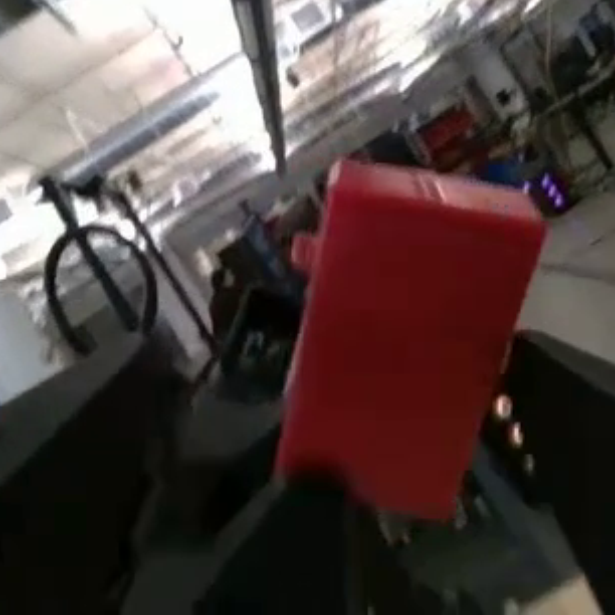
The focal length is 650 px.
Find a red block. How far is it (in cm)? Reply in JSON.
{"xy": [421, 256], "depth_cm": 10.1}
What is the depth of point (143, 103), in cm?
494.7
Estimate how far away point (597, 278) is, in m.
4.064
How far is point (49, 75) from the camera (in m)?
4.050
